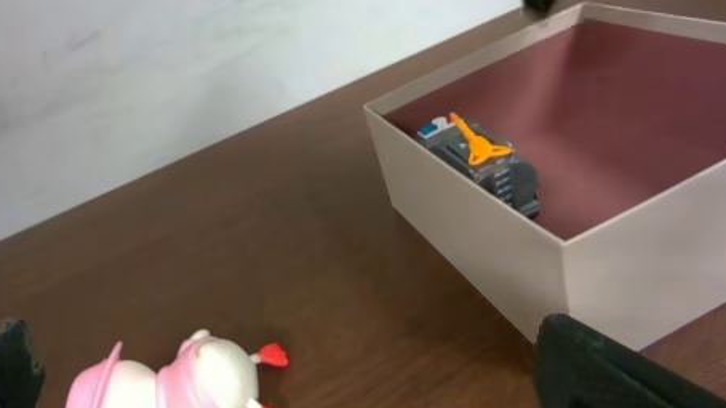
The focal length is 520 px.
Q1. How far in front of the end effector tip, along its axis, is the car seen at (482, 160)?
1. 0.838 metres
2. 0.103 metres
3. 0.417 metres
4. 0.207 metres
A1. 4.

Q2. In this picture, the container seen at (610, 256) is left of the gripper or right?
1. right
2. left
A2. 1.

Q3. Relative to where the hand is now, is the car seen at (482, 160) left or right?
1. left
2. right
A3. 2.

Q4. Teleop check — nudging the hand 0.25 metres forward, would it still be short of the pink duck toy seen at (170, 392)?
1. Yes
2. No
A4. 2.

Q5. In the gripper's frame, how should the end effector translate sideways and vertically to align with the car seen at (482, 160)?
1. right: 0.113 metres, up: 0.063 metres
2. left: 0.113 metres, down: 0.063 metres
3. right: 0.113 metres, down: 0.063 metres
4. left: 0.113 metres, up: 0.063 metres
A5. 3.

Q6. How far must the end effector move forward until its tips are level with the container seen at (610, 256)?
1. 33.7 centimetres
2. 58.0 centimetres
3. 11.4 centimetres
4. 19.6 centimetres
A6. 3.

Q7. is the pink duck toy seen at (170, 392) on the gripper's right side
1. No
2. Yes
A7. 1.

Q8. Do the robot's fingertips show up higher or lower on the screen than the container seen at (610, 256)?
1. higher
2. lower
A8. 2.

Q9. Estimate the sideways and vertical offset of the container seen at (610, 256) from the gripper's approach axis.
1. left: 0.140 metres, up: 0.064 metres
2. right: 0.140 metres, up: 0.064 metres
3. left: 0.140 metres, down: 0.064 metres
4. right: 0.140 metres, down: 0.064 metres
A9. 4.

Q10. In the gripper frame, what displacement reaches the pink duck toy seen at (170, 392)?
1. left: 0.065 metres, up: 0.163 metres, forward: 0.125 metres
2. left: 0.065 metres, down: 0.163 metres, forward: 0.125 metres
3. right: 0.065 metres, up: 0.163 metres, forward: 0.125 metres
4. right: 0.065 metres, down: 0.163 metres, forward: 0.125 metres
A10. 2.

